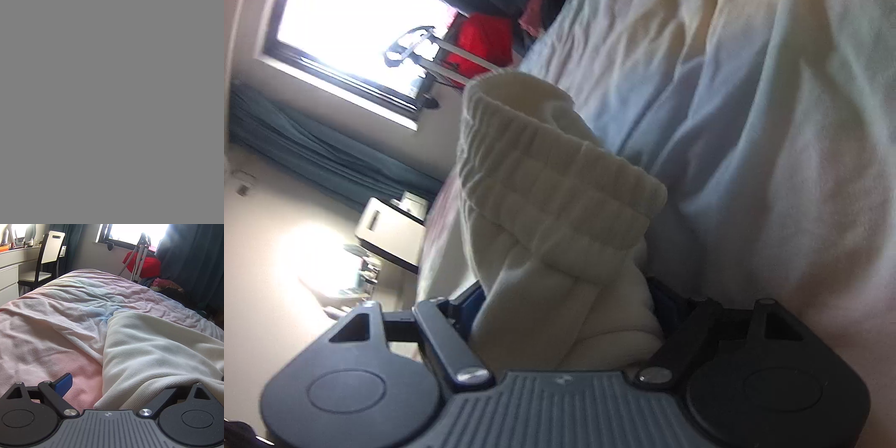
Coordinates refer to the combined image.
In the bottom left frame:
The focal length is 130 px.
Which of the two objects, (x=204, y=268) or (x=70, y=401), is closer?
(x=70, y=401)

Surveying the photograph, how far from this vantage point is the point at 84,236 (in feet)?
4.802

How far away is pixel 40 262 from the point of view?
966mm

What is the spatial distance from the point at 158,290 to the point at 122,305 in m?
1.093

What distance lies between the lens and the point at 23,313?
0.231 m

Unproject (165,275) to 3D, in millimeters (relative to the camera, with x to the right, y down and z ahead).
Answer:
(681, -787, 1404)

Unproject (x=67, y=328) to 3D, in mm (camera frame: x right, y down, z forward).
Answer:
(-81, -15, 226)

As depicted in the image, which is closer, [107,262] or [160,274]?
[160,274]

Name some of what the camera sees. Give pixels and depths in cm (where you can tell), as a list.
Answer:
- cream knit garment (159, 348)
- red bag (151, 266): 117.7 cm
- window (133, 232)
- chair (47, 258): 103.6 cm
- tripod-like stand (140, 255): 100.9 cm

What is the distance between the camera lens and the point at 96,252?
1.556 metres

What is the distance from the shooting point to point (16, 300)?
278 mm

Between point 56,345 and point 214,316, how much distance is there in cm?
200.6

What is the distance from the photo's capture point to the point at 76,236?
1.404 metres

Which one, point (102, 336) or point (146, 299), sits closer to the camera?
point (102, 336)

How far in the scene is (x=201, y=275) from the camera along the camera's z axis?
1.281 metres

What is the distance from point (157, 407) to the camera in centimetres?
6.3

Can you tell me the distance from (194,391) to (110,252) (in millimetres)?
1898

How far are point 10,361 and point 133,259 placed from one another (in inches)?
54.45
